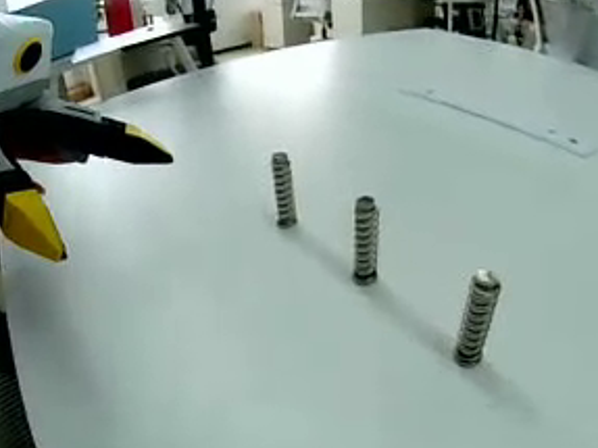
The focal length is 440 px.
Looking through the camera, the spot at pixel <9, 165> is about 20.4 cm away.
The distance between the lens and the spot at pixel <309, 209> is 36.4 cm.
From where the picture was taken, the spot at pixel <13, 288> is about 30.8 cm away.
